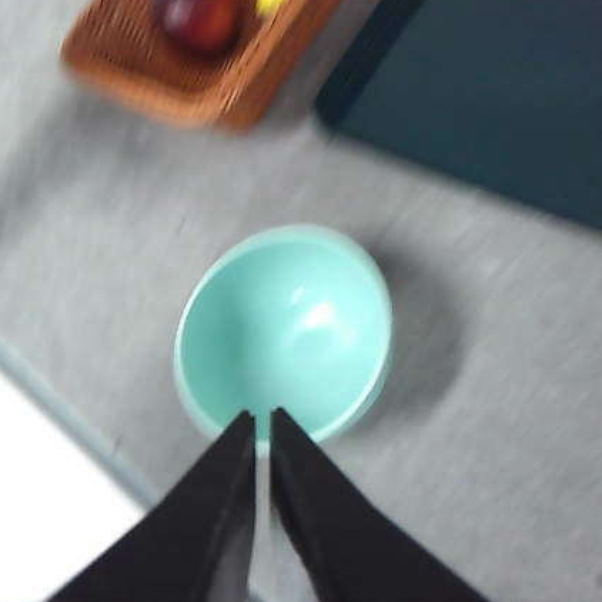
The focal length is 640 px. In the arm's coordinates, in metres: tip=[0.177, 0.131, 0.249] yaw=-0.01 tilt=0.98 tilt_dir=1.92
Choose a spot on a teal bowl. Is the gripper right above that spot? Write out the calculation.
Teal bowl: pixel (284, 331)
Going straight down, the gripper lands at: (483, 562)
Gap right in the image ≈ -0.092 m
Gap up in the image ≈ 0.129 m
Image right, in the arm's axes = (cos(yaw), sin(yaw)) = (cos(-0.01), sin(-0.01)) = (1.000, -0.010)
Image up, in the arm's axes = (-sin(yaw), cos(yaw)) = (0.010, 1.000)
Move = gap right · image right + gap up · image up = -0.092 · (1.000, -0.010) + 0.129 · (0.010, 1.000) = (-0.091, 0.130) m
Goal = tip + move = (0.177, 0.131) + (-0.091, 0.130) = (0.086, 0.261) m
Length of the move = √((-0.091)² + 0.130²) = 0.159 m
Lined up (within 0.02 m)? 0.159 ≥ 0.02, so no
